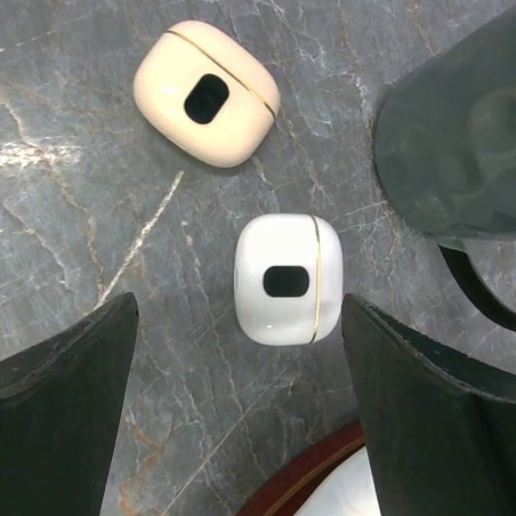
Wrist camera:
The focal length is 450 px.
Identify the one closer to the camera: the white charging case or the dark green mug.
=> The dark green mug.
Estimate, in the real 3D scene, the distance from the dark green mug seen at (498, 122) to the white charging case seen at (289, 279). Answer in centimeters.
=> 8.7 cm.
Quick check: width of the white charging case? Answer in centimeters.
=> 4.4 cm.
